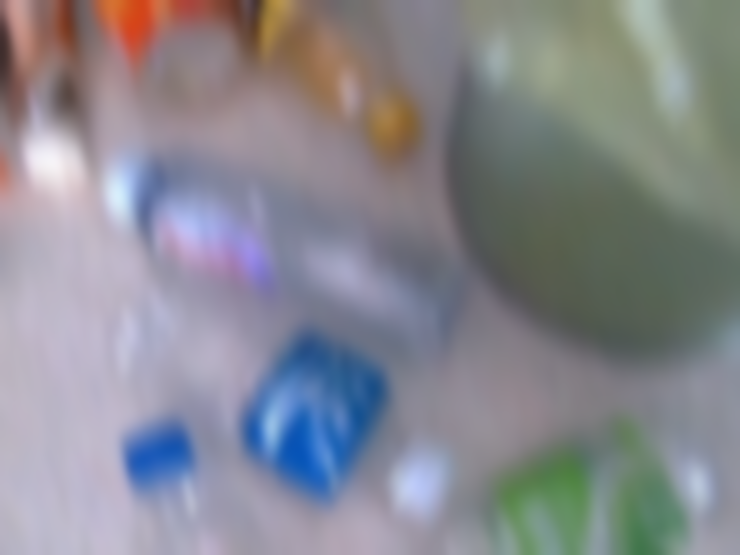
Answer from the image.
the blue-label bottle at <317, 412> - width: 6 cm
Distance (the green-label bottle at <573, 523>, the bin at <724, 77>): 21 cm
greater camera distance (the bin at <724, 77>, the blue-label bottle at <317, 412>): the blue-label bottle
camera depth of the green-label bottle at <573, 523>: 33 cm
